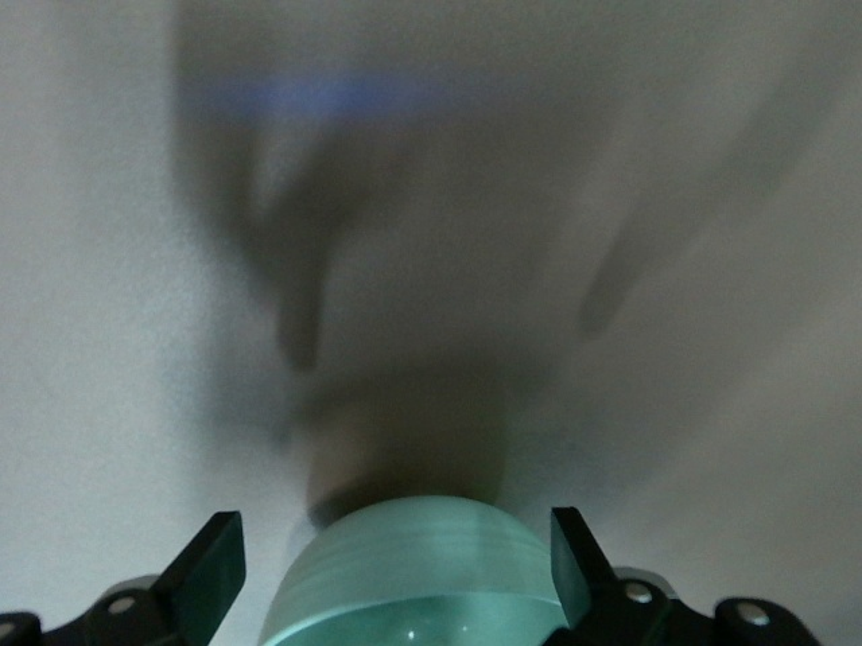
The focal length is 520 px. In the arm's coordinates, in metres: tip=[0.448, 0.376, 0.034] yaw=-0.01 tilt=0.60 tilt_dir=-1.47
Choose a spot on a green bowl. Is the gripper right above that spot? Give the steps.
Green bowl: at (404, 578)
Where the gripper would land: (395, 421)
Gap right in the picture ≈ 0.001 m
Gap up in the picture ≈ -0.012 m
Picture right, in the arm's axes = (cos(yaw), sin(yaw)) = (cos(-0.01), sin(-0.01)) = (1.000, -0.010)
Picture up, in the arm's axes = (-sin(yaw), cos(yaw)) = (0.010, 1.000)
Move = gap right · picture right + gap up · picture up = 0.001 · (1.000, -0.010) + (-0.012) · (0.010, 1.000) = (0.001, -0.012) m
Target = tip + move = (0.448, 0.376) + (0.001, -0.012) = (0.449, 0.364) m
Distance to move = √(0.001² + (-0.012)²) = 0.012 m
Lined up (within 0.02 m)? 0.012 < 0.02, so yes
